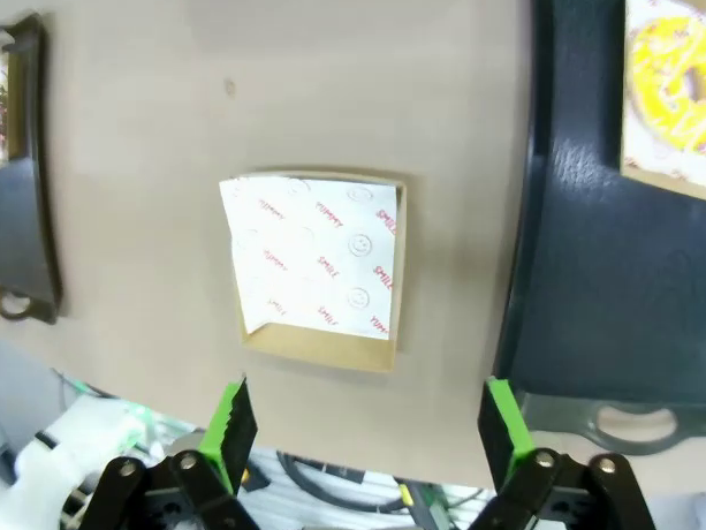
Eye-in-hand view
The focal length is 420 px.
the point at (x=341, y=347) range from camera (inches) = 13.2
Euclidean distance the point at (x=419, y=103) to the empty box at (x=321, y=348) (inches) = 8.0
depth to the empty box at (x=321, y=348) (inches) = 13.2
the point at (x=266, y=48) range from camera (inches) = 11.3
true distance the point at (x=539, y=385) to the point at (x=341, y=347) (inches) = 6.5
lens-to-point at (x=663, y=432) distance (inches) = 10.7
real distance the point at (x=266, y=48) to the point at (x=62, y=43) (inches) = 10.5
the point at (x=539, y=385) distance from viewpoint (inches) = 12.1
